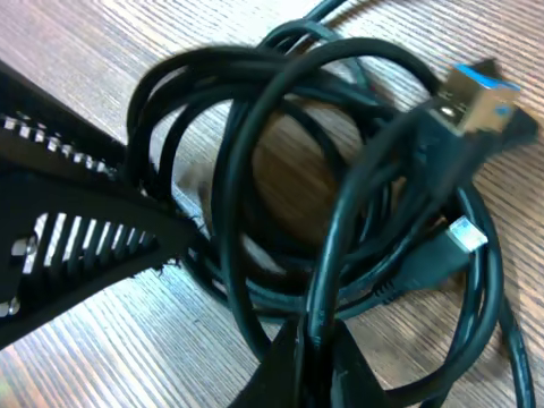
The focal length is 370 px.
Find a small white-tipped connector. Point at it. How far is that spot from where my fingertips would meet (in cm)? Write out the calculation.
Where the fingertips would meet: pixel (316, 338), depth ≈ 9.5 cm
Small white-tipped connector: pixel (468, 236), depth ≈ 11.8 cm
Ahead = object depth - fingertip depth = 11.8 - 9.5 = 2.3 cm
Right of the fingertips ≈ 4.9 cm
Down from the fingertips ≈ -2.4 cm
Straight-line distance = √(ahead² + right² + down²) = √(2.3² + 4.9² + (-2.4)²) = 5.9 cm
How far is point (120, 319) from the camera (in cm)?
20.2
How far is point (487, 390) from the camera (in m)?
0.132
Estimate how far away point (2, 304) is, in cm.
9.9
